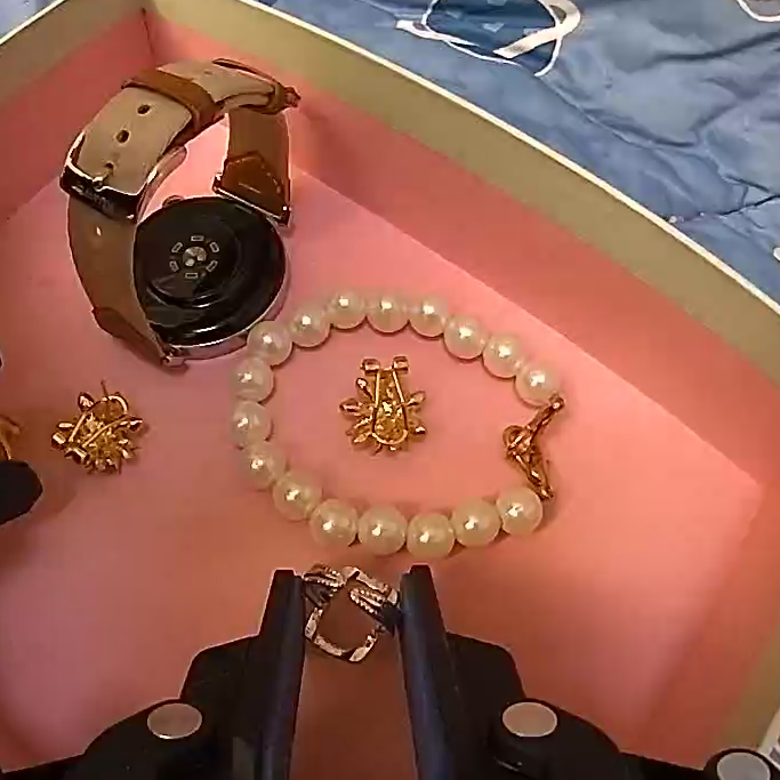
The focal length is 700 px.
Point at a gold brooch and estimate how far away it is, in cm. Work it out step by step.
Position in the image: (385, 413)
Edges: (380, 362), (385, 449)
Size in the image = sqrt((385 - 380)^2 + (449 - 362)^2) = 87 px
Real size: about 1.9 cm
Depth = focal length * real size / size in the image = 700 * 1.9 / 87 = 15.3 cm
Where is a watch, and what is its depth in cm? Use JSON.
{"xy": [182, 279], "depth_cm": 15.0}
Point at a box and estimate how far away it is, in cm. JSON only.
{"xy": [721, 455], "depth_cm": 14.6}
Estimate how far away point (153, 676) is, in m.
0.125
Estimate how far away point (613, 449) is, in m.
0.146
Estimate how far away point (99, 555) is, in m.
0.134
